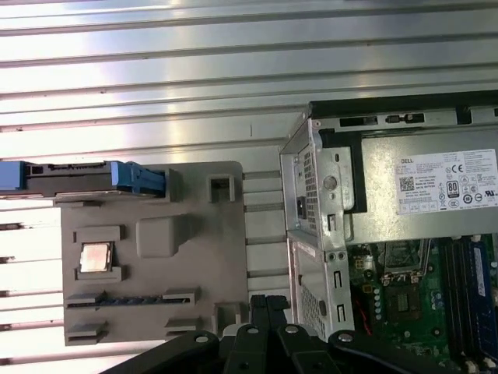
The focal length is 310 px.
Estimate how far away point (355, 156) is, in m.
0.211
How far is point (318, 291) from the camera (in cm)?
22.8
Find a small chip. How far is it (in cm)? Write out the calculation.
Location: (96, 253)
Edge pixels: (80, 257), (110, 257)
Span in pixels = 110 - 80 = 30 px
Actual span ≈ 3.5 cm
Distance = focal length * actual span / span in pixels = 310 * 3.5 / 30 = 36.2 cm
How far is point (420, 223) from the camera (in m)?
0.222
